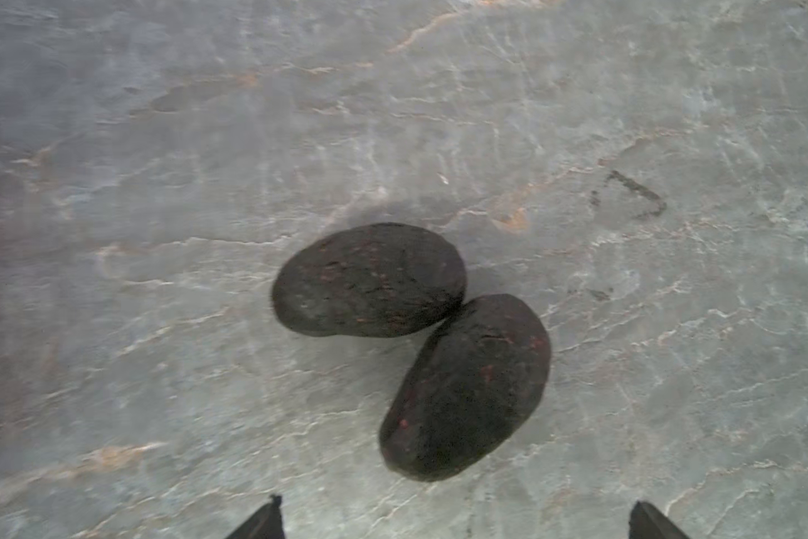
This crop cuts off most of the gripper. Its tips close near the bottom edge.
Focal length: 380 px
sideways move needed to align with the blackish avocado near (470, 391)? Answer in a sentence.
It comes to 0.008 meters right.
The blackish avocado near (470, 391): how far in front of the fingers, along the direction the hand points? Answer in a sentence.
The blackish avocado near (470, 391) is 0.060 meters ahead.
